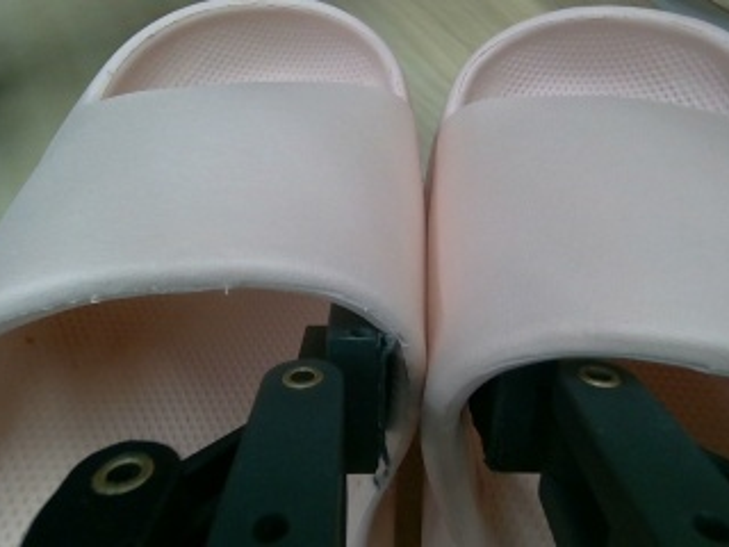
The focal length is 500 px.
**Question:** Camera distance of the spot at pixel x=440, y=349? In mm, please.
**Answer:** Roughly 84 millimetres.

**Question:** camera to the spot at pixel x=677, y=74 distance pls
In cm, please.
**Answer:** Roughly 13.2 centimetres.

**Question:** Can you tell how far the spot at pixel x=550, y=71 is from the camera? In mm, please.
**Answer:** Roughly 143 millimetres.

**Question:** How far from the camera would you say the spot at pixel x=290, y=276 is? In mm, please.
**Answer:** Roughly 77 millimetres.

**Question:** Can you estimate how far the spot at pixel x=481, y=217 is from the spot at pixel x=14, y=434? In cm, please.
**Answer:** Roughly 10.2 centimetres.

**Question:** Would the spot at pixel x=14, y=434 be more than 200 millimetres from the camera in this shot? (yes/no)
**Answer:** No.

